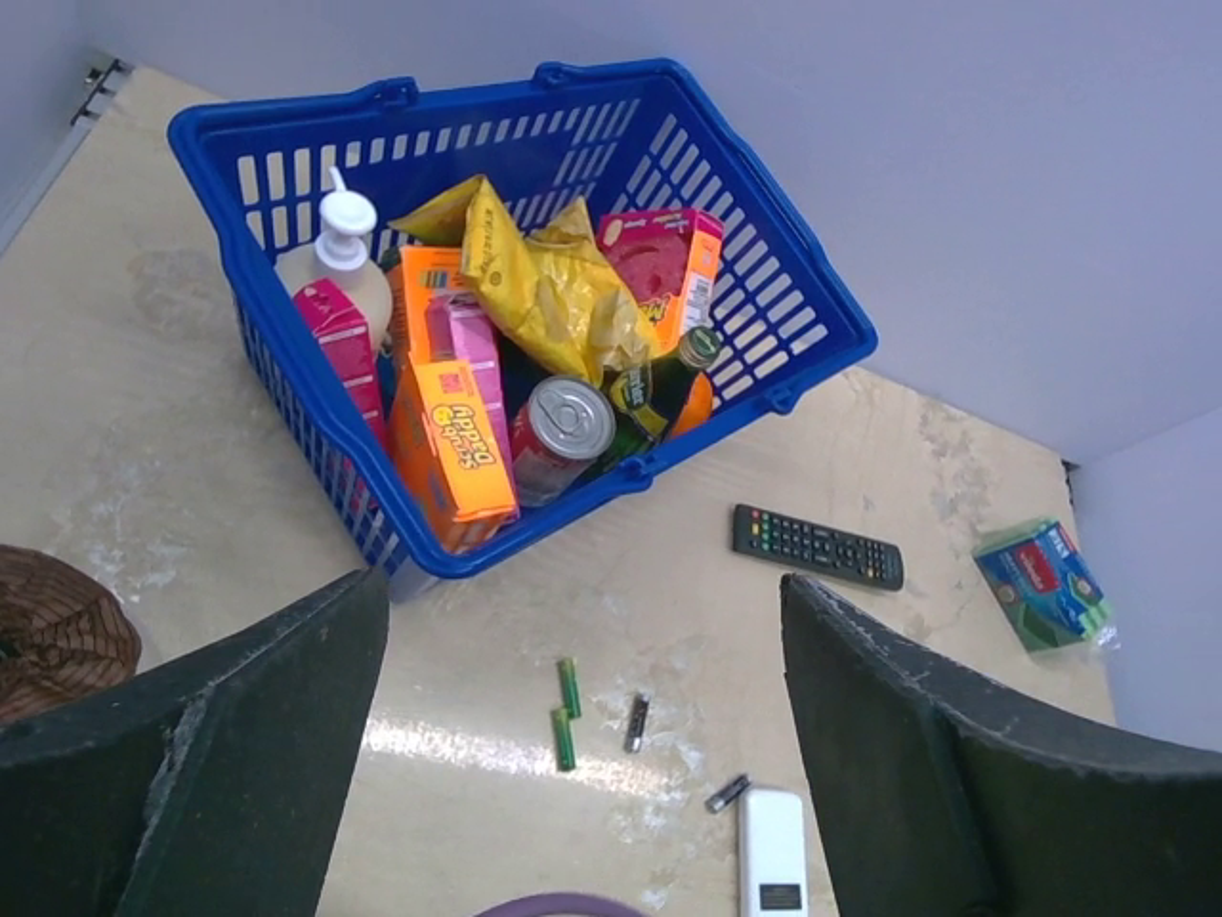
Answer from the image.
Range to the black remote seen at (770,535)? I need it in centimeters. The black remote seen at (770,535) sits 68.4 centimeters from the camera.
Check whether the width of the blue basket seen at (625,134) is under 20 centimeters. No
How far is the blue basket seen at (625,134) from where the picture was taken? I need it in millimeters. The range from the camera to the blue basket seen at (625,134) is 624 millimeters.
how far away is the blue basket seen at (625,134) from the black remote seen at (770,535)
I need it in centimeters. The distance separating the black remote seen at (770,535) and the blue basket seen at (625,134) is roughly 37.3 centimeters.
